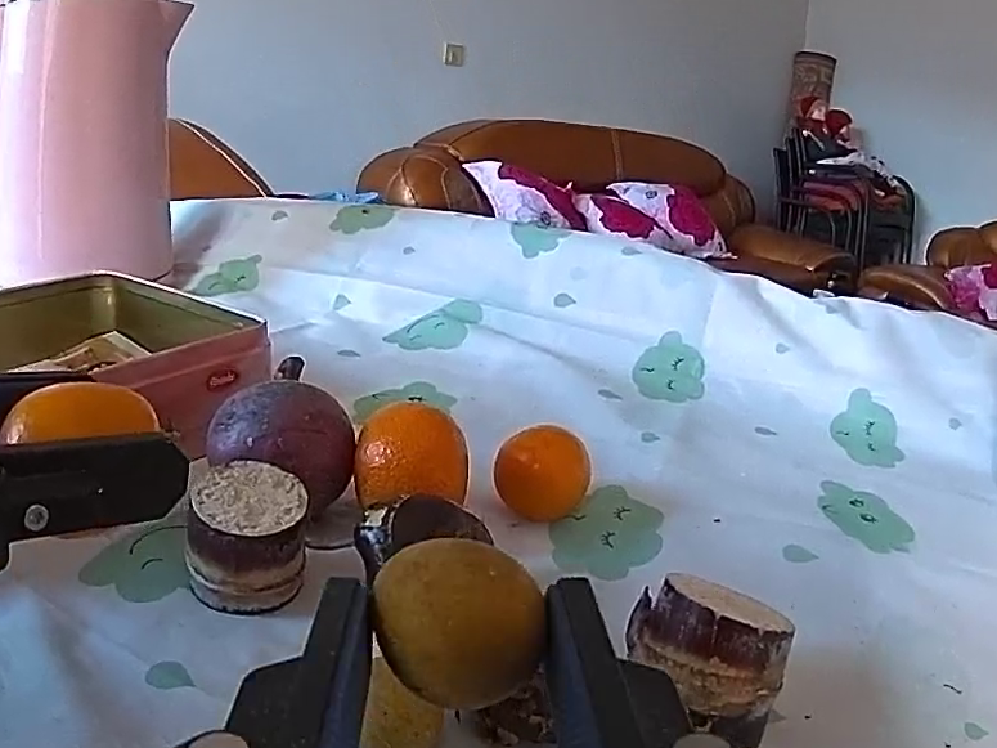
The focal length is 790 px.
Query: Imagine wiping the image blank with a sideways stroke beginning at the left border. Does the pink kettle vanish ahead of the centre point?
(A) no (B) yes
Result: B
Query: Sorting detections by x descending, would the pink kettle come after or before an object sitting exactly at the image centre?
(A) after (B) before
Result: A
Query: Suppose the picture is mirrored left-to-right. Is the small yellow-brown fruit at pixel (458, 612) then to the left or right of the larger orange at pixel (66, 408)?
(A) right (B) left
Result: B
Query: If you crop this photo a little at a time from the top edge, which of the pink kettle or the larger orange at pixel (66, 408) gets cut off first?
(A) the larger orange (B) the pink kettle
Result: B
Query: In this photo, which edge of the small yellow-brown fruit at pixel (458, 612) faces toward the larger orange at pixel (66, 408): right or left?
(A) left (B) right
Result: A
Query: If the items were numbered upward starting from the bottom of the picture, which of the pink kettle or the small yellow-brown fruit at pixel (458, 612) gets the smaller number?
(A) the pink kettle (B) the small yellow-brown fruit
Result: B
